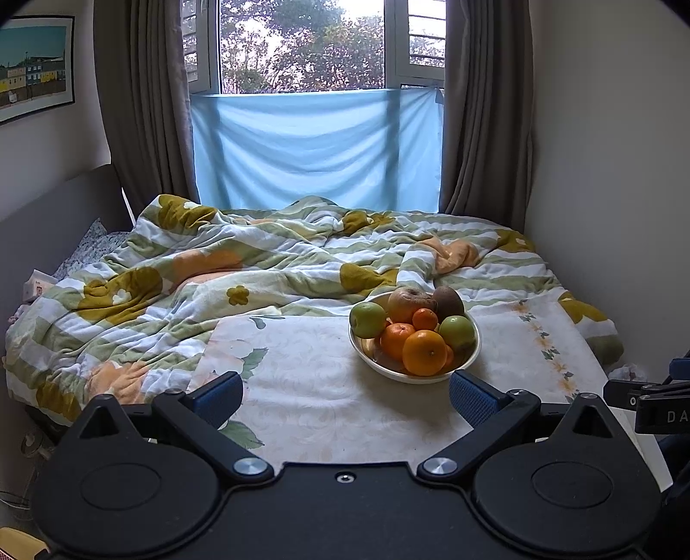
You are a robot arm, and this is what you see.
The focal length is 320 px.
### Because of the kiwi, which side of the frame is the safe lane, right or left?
left

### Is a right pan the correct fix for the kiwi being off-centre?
yes

